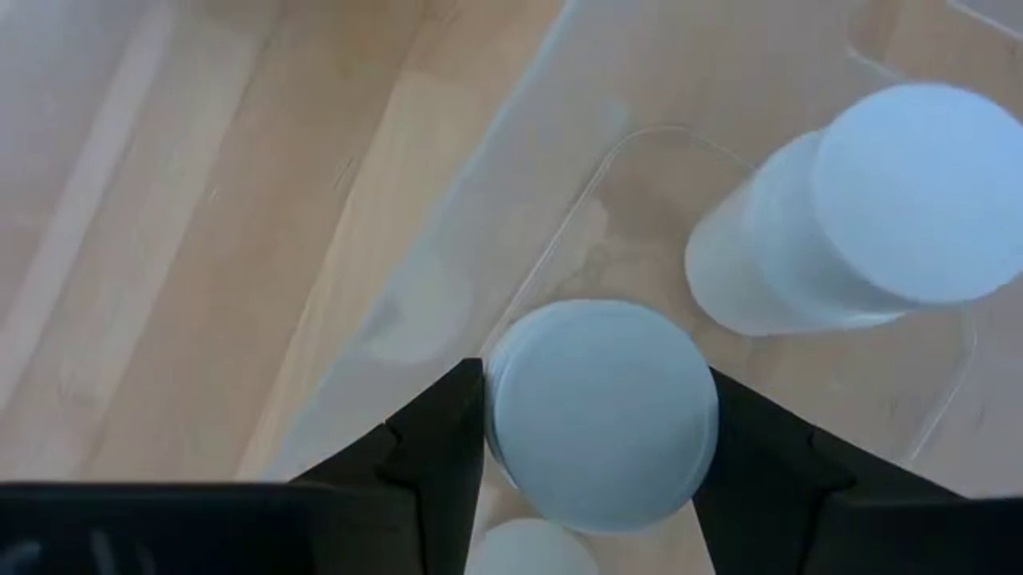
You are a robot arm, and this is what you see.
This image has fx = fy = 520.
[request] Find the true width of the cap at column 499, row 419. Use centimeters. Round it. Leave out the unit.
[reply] 4
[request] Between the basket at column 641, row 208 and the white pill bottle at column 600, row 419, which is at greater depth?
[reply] basket
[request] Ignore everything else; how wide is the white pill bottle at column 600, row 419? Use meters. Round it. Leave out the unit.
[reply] 0.04
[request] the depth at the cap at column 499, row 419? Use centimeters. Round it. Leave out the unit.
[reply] 8
